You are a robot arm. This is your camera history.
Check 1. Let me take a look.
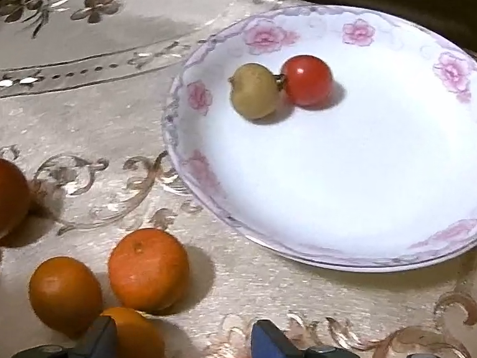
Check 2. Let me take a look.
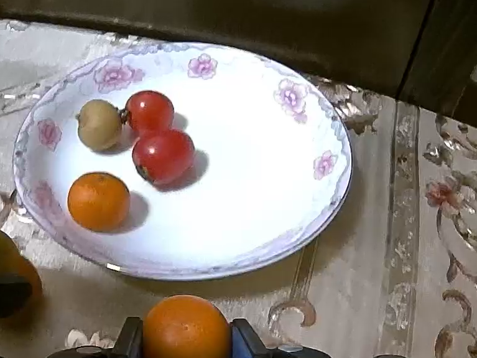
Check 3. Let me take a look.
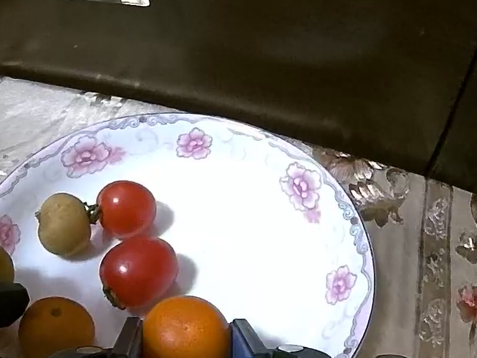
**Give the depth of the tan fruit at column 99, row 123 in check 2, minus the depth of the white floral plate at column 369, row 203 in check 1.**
0.047 m

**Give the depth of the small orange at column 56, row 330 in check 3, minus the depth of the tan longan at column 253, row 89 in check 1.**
-0.064 m

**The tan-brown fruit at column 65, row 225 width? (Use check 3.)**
roughly 0.025 m

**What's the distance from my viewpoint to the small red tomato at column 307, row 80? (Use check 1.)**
roughly 0.231 m

